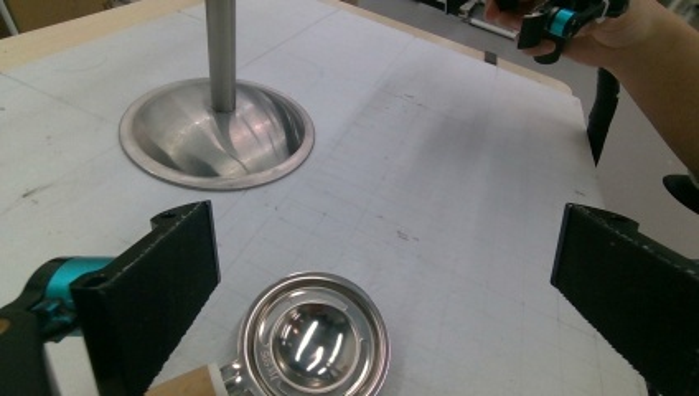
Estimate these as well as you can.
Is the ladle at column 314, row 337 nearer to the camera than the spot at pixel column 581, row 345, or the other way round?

the ladle at column 314, row 337

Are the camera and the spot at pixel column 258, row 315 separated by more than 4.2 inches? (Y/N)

Y

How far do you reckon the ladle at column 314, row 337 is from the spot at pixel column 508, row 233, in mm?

179 millimeters

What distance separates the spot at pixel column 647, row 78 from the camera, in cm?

33.3 centimeters

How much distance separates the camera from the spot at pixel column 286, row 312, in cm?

17.9 centimeters

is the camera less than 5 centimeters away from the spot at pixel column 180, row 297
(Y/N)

N

